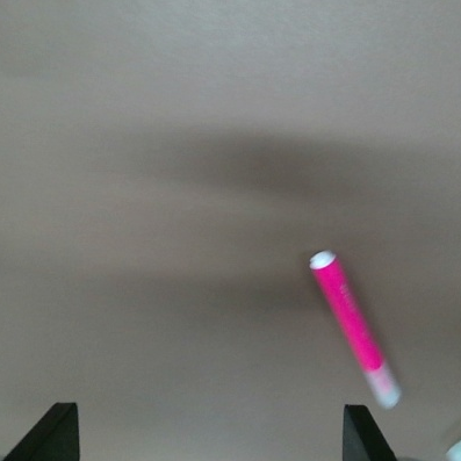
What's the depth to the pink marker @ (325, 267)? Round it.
The depth is 30 cm.
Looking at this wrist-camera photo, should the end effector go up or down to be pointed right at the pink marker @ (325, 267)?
In the picture, up.
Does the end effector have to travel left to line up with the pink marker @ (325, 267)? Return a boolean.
False
